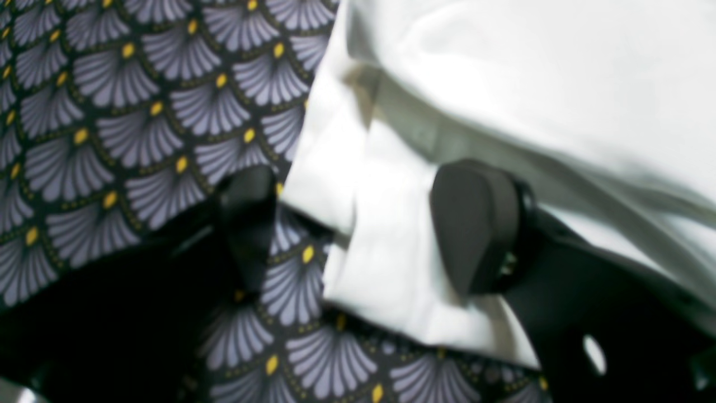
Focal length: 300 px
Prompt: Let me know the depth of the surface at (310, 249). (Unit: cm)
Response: 11.8 cm

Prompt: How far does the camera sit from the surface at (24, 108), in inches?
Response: 4.7 in

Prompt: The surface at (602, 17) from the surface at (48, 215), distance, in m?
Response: 0.264 m

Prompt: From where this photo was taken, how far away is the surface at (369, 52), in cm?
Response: 10.7 cm

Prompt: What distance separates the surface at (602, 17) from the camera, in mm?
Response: 154 mm

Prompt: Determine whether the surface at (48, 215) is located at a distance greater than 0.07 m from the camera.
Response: Yep

